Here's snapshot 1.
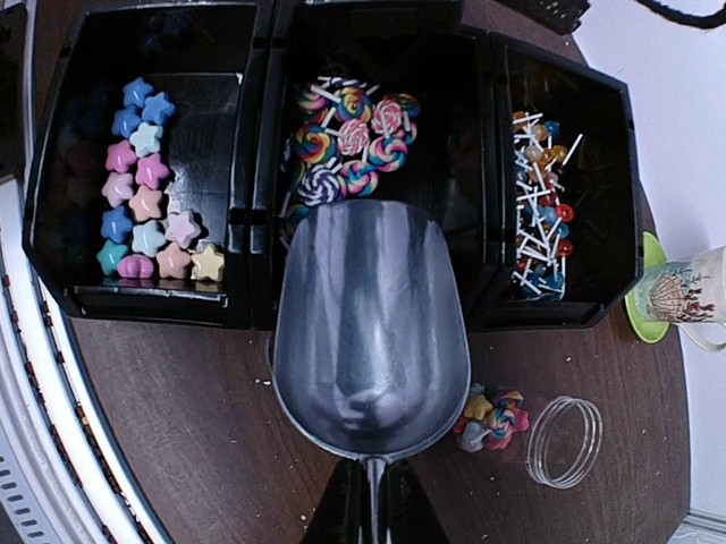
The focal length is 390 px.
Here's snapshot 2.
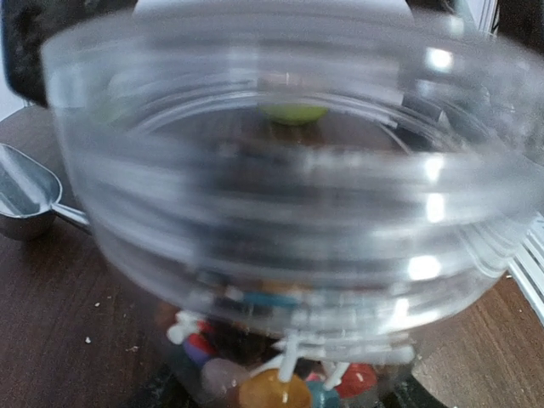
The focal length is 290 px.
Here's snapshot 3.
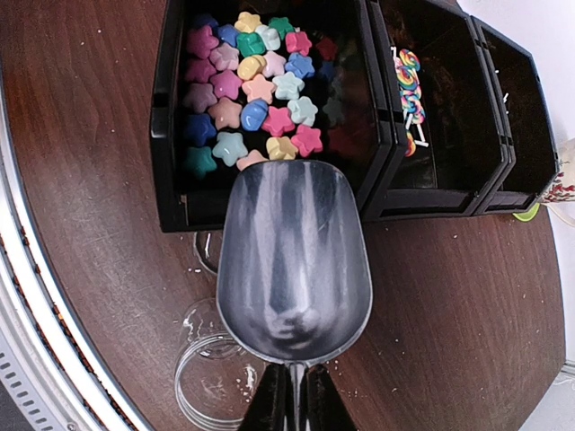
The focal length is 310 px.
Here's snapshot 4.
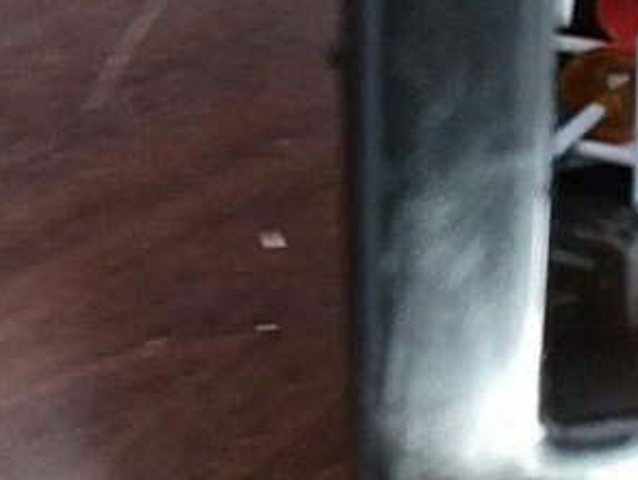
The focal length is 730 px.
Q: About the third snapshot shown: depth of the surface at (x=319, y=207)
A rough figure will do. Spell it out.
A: five inches
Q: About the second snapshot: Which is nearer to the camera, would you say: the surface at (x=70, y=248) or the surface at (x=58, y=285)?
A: the surface at (x=58, y=285)
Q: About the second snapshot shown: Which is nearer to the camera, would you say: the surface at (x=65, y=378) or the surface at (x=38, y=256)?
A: the surface at (x=65, y=378)
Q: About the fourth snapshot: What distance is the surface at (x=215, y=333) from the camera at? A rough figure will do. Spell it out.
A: seven inches
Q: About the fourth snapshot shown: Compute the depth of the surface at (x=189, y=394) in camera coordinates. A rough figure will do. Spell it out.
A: seven inches
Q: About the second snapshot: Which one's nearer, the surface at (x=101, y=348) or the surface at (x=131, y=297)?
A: the surface at (x=101, y=348)
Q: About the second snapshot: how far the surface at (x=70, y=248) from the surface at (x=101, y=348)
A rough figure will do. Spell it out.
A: three inches
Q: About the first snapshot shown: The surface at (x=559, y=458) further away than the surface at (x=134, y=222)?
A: yes
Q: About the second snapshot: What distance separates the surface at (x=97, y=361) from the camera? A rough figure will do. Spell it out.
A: four inches
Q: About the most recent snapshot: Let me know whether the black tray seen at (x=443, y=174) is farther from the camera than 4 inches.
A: no
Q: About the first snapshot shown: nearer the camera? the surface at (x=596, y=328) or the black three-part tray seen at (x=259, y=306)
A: the black three-part tray seen at (x=259, y=306)
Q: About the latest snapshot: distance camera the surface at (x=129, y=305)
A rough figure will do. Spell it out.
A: seven inches
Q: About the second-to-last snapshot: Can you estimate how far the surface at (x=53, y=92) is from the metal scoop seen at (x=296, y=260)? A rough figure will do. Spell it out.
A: twelve inches
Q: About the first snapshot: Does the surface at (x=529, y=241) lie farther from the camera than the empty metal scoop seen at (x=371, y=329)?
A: yes
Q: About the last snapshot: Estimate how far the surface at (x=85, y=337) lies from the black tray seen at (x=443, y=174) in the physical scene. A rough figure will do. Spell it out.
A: six inches
